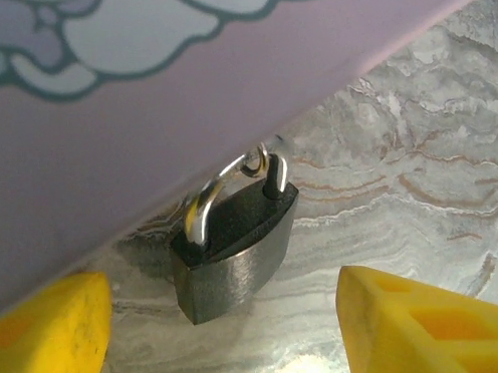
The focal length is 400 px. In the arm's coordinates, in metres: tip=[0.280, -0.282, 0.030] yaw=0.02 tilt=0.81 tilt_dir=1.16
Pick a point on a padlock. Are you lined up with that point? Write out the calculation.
Padlock: pixel (234, 242)
Spot straight below the gripper: (220, 290)
Gap right in the image ≈ -0.001 m
Gap up in the image ≈ 0.011 m
Image right, in the arm's axes = (cos(yaw), sin(yaw)) = (cos(0.02), sin(0.02)) = (1.000, 0.020)
Image up, in the arm's axes = (-sin(yaw), cos(yaw)) = (-0.020, 1.000)
Move = gap right × image right + gap up × image up = -0.001 × (1.000, 0.020) + 0.011 × (-0.020, 1.000) = (-0.001, 0.011) m
Target = tip + move = (0.280, -0.282) + (-0.001, 0.011) = (0.279, -0.271) m
Length of the move = √((-0.001)² + 0.011²) = 0.011 m
Lined up (within 0.02 m)? 0.011 < 0.02, so yes
